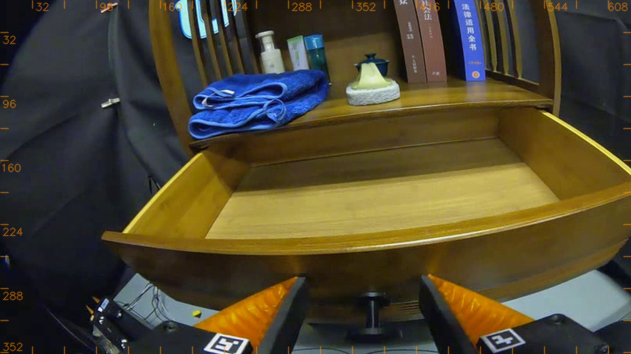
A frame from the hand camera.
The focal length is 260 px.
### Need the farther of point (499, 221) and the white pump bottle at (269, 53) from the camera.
the white pump bottle at (269, 53)

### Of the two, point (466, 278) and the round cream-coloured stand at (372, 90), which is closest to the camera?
point (466, 278)

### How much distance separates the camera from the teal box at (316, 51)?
0.464 m

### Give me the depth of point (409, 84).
0.410 m

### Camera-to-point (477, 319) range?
0.074 m

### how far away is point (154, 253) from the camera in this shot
0.170 m

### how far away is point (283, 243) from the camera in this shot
0.140 m

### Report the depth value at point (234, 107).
0.328 m

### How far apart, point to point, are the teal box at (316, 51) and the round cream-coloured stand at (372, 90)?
0.238 m

